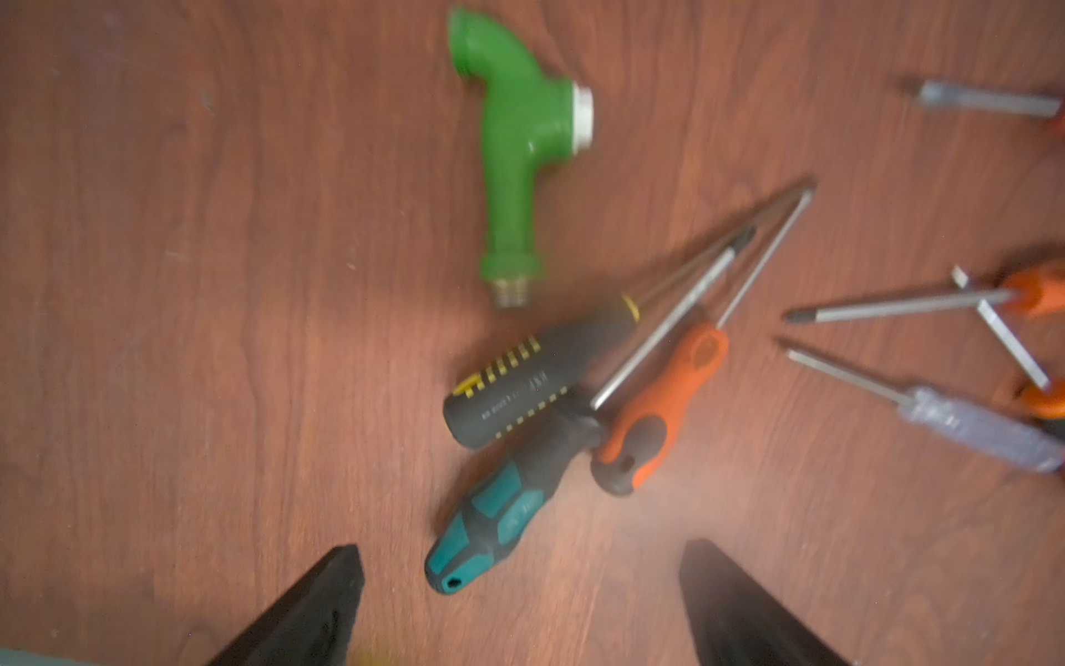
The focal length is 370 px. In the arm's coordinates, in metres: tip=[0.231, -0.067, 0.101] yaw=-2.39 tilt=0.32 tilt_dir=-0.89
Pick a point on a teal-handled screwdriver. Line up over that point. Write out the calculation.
Teal-handled screwdriver: pixel (497, 509)
Where the gripper would land: (522, 427)
Gap right in the picture ≈ -0.011 m
Gap up in the picture ≈ -0.029 m
Picture right, in the arm's axes = (cos(yaw), sin(yaw)) = (cos(-2.39), sin(-2.39)) = (-0.731, -0.683)
Picture up, in the arm's axes = (-sin(yaw), cos(yaw)) = (0.683, -0.731)
Move = gap right × picture right + gap up × picture up = -0.011 × (-0.731, -0.683) + (-0.029) × (0.683, -0.731) = (-0.012, 0.029) m
New position = tip + move = (0.231, -0.067) + (-0.012, 0.029) = (0.219, -0.038) m
Length of the move = √((-0.012)² + 0.029²) = 0.031 m
Lined up before moving (within 0.02 m)? 0.031 ≥ 0.02, so no
